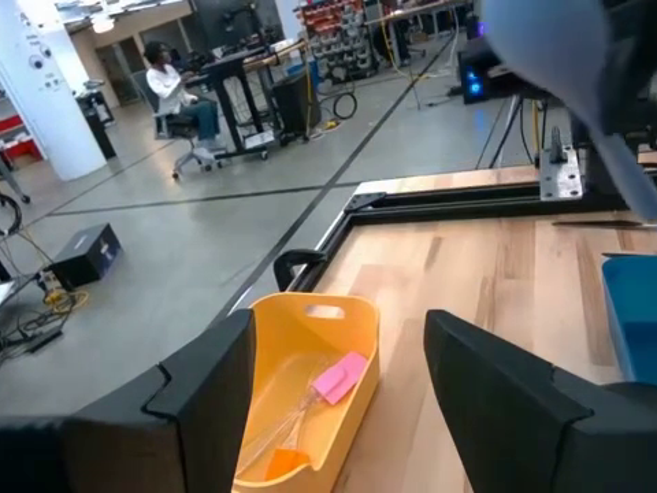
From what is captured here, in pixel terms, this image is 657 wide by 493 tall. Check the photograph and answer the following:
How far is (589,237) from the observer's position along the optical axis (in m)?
0.556

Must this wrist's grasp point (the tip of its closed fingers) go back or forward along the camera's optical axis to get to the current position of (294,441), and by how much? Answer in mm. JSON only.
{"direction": "forward", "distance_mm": 279}

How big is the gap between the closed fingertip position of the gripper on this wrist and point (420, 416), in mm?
315

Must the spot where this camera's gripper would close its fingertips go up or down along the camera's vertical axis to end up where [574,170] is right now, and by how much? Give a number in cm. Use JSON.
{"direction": "up", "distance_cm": 12.9}

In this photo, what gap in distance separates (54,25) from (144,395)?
6442 millimetres

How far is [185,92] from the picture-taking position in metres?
3.914

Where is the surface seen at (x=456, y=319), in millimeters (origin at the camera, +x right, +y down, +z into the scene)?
(28, 16, 100)

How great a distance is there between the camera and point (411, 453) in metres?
0.358

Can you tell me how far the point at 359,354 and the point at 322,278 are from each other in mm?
185

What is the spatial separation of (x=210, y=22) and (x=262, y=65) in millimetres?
580

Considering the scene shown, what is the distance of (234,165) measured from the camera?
438.7 centimetres

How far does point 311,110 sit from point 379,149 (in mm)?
1355

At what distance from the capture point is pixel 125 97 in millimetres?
5857

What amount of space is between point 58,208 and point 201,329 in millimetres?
3511

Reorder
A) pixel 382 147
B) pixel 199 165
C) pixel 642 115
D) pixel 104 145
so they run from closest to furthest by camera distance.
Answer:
1. pixel 642 115
2. pixel 382 147
3. pixel 199 165
4. pixel 104 145

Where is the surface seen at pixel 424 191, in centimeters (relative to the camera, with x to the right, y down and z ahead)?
(16.0, -9.3, 75.5)

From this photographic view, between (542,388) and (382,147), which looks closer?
(542,388)

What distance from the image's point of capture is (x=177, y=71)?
3905 mm

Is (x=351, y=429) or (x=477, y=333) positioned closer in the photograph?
(x=477, y=333)

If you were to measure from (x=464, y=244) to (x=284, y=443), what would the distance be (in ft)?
1.179

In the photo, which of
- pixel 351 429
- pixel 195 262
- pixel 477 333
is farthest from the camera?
pixel 195 262

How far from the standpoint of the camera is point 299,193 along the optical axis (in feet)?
10.841

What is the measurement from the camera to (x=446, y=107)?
13.792 feet

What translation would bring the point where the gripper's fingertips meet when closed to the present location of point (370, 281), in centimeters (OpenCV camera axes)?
(5.1, 2.6, 48.0)

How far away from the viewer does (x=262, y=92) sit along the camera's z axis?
4774mm

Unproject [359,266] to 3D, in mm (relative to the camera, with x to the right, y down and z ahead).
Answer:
(42, 28, 631)

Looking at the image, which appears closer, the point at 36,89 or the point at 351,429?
the point at 351,429
